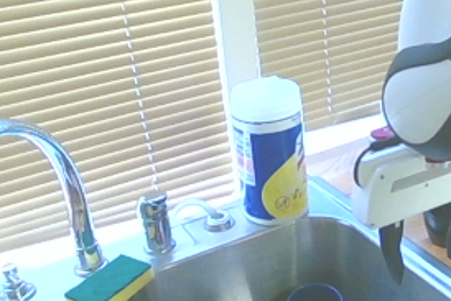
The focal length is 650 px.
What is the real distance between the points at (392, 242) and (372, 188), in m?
0.090
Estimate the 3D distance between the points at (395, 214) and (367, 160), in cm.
7.5
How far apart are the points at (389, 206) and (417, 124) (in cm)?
18.2
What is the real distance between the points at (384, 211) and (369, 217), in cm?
1.9
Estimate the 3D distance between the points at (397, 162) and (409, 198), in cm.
5.1
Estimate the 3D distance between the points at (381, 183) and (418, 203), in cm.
6.6
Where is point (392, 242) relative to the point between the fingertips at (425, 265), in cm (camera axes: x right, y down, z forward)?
-4.8, -3.9, -5.8
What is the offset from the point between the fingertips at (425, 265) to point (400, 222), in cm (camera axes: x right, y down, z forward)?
-4.0, -6.2, -6.4
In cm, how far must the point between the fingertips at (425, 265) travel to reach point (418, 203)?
11.3
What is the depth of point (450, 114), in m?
0.521
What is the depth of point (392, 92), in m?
0.558
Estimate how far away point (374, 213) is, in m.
0.694
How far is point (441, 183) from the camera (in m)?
0.729
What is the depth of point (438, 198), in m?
0.735
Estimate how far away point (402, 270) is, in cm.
75.9
